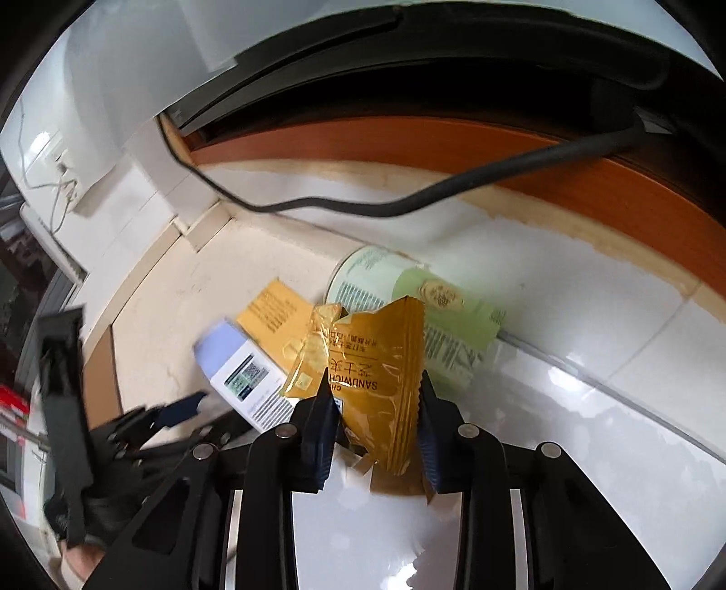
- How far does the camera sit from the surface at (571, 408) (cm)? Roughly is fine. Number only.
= 14
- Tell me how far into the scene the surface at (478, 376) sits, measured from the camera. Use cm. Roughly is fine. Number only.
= 17
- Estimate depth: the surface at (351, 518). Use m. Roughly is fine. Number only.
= 0.14
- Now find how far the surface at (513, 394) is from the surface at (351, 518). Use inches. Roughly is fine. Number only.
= 5
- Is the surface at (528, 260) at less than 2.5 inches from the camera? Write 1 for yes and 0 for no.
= 0
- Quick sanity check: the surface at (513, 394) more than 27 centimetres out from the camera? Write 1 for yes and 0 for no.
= 0
